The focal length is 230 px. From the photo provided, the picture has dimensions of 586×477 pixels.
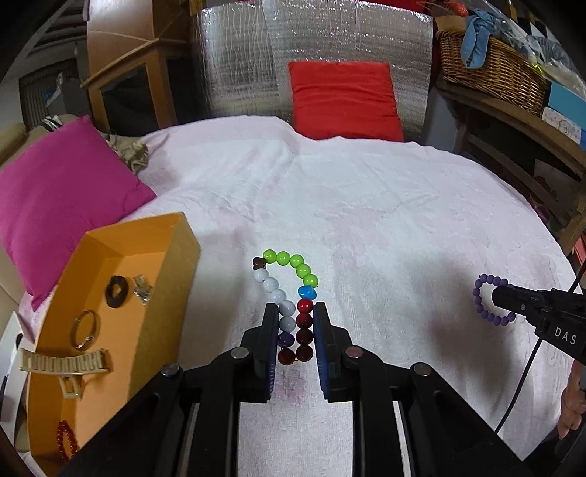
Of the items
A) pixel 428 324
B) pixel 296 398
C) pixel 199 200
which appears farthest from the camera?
pixel 199 200

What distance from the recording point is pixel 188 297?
0.741 feet

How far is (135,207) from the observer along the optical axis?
399 millimetres

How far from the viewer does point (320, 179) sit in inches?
16.05

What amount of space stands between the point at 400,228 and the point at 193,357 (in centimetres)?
29.1

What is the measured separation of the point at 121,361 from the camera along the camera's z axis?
0.163m

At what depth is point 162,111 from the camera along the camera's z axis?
2.160 feet

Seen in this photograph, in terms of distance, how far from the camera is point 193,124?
0.583 metres

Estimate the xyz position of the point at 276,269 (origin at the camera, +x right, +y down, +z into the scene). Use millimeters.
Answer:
(-19, 35, 254)

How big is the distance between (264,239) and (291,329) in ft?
0.596

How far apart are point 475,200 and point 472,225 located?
0.376 ft

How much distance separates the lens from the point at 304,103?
697 mm

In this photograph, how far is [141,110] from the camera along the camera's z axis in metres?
0.648

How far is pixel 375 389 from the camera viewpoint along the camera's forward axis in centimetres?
5.5

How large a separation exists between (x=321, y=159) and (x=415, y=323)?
40.4cm

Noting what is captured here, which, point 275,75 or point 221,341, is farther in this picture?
point 275,75

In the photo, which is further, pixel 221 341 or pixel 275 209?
pixel 275 209

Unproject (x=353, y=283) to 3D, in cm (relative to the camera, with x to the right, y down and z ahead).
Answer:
(6.4, 4.7, 23.1)

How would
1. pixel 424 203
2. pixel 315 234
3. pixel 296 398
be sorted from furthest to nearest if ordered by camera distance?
pixel 424 203 > pixel 315 234 > pixel 296 398

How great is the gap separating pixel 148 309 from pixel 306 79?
34.61 inches

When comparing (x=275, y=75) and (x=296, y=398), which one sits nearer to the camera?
(x=296, y=398)

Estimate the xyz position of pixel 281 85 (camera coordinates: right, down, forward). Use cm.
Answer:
(-4.7, -64.3, 79.6)

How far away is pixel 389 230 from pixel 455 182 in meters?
0.289
